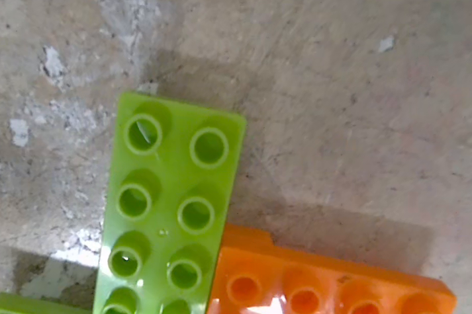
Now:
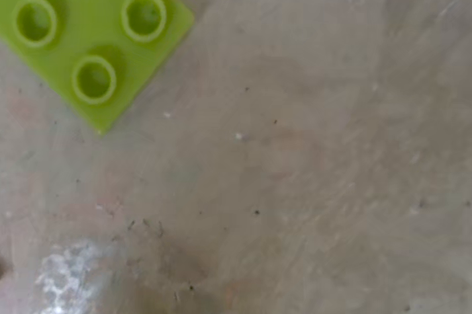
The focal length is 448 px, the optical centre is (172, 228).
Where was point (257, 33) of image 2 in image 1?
out of view
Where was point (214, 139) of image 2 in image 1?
out of view
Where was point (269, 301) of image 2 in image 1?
out of view
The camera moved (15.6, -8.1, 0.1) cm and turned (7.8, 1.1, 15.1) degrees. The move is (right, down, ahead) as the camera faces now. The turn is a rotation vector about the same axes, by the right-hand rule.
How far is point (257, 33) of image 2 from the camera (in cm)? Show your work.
Same point in image 1: out of view, so can't triangulate
Estimated depth ≈ 10.5 cm
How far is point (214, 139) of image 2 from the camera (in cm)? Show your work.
Same point in image 1: out of view, so can't triangulate
Estimated depth ≈ 11.0 cm
